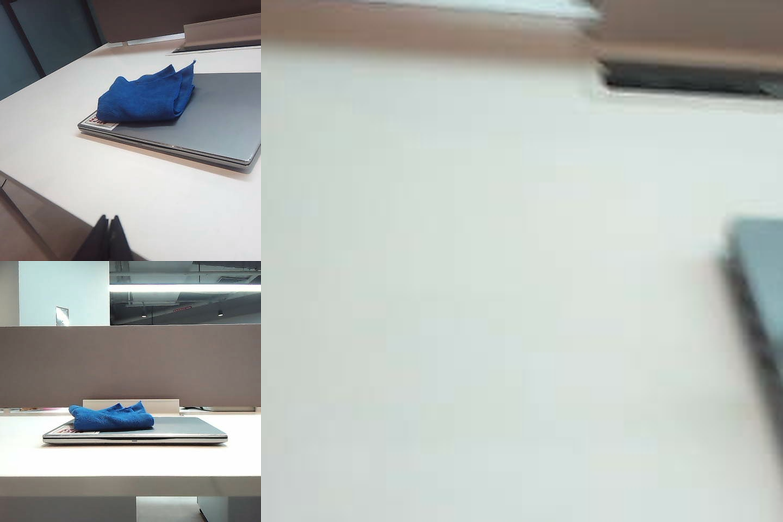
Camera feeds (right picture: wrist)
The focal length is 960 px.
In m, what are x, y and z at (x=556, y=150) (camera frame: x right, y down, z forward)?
(0.022, -0.072, 0.615)

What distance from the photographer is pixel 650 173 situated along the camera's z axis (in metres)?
0.594

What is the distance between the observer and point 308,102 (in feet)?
2.137

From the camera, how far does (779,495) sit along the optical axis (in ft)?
1.235

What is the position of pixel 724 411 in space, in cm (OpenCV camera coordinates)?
(8.7, 6.4, 41.5)

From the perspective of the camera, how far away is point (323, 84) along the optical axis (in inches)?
26.63

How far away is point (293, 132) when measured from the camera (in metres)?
0.614

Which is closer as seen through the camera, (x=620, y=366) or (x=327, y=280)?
(x=620, y=366)

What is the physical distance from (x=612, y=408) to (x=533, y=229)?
0.474 ft

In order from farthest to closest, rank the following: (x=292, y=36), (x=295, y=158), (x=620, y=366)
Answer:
1. (x=292, y=36)
2. (x=295, y=158)
3. (x=620, y=366)

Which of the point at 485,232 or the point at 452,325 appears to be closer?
the point at 452,325

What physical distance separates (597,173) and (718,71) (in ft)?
0.708

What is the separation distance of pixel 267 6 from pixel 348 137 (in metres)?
0.247

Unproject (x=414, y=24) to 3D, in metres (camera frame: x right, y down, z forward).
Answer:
(-0.088, -0.194, 0.786)

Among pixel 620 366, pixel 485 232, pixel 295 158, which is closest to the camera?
pixel 620 366

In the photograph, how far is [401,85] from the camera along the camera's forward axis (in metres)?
0.684

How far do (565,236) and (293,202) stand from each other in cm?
15.0

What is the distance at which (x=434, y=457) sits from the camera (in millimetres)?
388

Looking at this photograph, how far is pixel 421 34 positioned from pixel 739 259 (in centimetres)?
39.0

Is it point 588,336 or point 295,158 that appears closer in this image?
point 588,336

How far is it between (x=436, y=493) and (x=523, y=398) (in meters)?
0.063

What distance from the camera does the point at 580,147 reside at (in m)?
0.620

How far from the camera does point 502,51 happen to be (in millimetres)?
749
